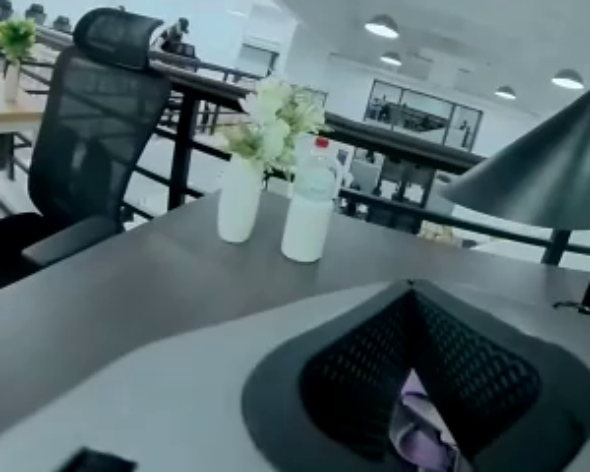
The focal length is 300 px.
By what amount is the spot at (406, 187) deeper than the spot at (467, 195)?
730.9cm.

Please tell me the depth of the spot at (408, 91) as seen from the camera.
573.7cm.

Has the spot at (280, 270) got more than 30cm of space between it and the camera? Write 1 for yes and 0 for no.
1

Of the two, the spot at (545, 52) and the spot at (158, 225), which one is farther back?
The spot at (545, 52).

